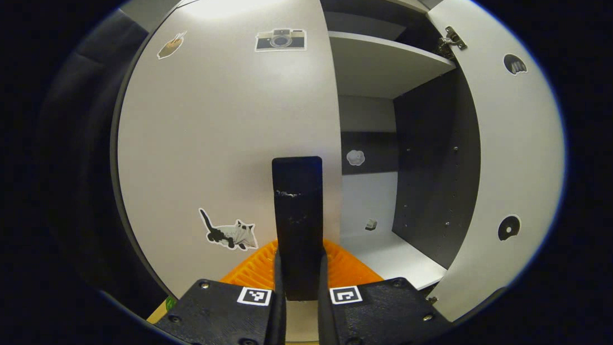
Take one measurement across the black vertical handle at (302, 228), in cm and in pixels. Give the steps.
Actual size ≈ 2.8 cm
Opposite edges: (276, 229), (322, 228)
Size in the image = √((322 − 276)² + (229 − 228)²) = 46 px
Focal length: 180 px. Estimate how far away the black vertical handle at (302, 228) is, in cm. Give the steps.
Depth = focal length × actual size / size in the image = 180 × 2.8 / 46 = 11.0 cm
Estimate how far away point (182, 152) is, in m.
0.13
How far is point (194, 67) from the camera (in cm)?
12.8
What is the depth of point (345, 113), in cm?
42.5
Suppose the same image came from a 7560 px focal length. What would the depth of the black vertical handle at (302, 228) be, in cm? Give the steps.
Depth = focal length × actual size / size in the image = 7560 × 2.8 / 46 = 460.2 cm
